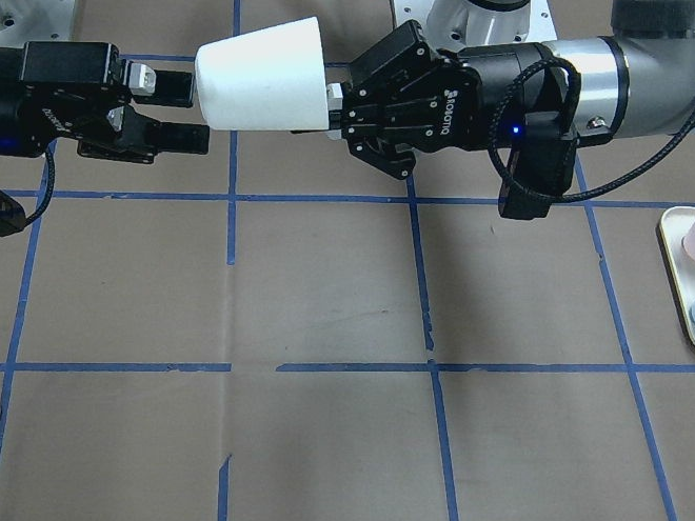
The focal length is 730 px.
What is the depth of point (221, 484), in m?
0.787
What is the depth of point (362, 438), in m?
0.817
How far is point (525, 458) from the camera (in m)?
0.815
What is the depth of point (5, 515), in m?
0.761
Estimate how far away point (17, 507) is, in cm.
76.6
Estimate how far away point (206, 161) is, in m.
0.994
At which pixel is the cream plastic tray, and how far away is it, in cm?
(687, 276), 93.8 cm
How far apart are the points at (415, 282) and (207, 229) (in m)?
0.271
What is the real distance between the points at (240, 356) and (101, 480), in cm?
20.4
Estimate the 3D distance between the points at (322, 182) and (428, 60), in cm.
48.7
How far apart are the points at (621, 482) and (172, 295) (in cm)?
55.4
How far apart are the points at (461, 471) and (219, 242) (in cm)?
39.9
